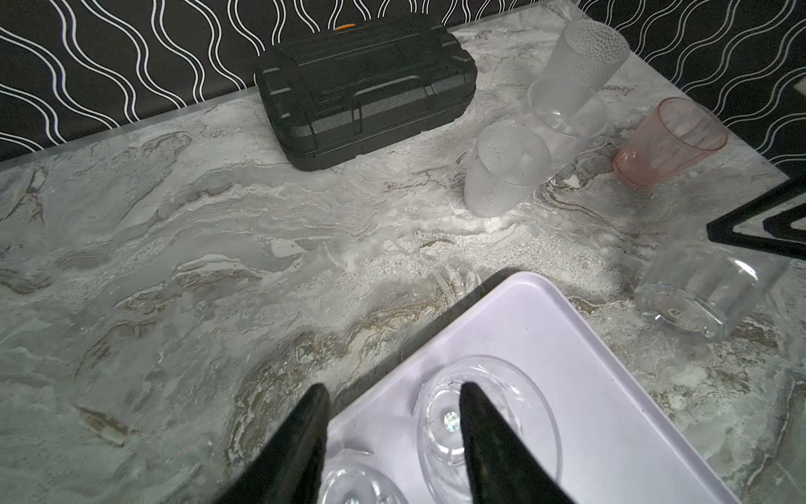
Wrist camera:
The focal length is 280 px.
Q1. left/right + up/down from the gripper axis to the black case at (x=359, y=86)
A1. left by 0.040 m, then up by 0.086 m

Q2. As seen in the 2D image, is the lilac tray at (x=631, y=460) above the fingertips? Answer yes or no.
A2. no

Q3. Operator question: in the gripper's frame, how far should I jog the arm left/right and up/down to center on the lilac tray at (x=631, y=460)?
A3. right by 0.197 m, then down by 0.177 m

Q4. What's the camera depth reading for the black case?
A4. 0.302 m

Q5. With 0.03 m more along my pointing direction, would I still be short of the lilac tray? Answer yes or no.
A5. yes

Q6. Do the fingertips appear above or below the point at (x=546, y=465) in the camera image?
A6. above

